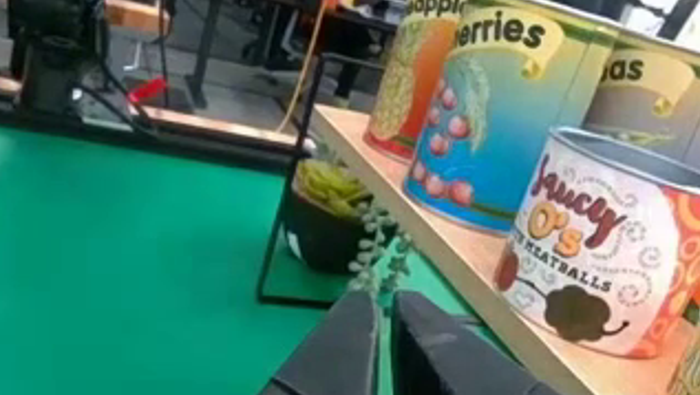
**Camera-to-point at x=524, y=18 range, in centimetres?**
29.5 cm

**Checking: how far is the point at x=394, y=177 from my camera right now, in centimetres?**
37.3 cm

**How far off is the point at x=25, y=171 from whoever took this picture, in centimetres?**
61.3 cm

**Relative to the camera, is the point at x=681, y=47 farther off than the point at x=272, y=137? Answer yes or no.**
No

**The point at x=676, y=27 or the point at x=431, y=146, which one's closer?**
The point at x=431, y=146

